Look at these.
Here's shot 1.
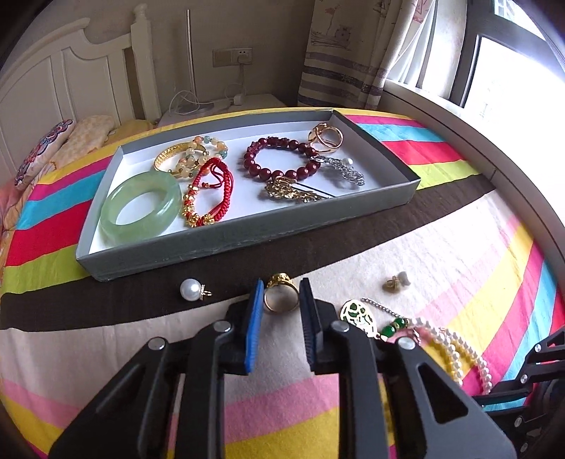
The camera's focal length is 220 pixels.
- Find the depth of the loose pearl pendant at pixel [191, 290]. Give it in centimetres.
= 11.6
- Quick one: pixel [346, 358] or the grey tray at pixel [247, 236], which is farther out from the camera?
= grey tray at pixel [247, 236]
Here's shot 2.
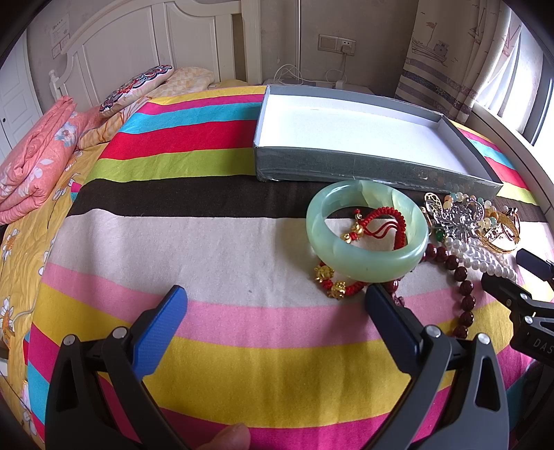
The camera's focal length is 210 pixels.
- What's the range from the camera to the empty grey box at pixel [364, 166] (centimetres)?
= 14.6
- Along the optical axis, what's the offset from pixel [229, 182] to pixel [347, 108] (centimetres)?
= 8.4
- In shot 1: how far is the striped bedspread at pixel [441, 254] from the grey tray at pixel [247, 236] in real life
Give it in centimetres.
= 16.4
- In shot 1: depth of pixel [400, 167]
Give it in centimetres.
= 18.8
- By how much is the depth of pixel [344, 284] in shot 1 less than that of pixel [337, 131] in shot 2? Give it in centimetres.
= 7.9
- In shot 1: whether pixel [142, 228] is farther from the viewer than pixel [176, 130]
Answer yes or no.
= no
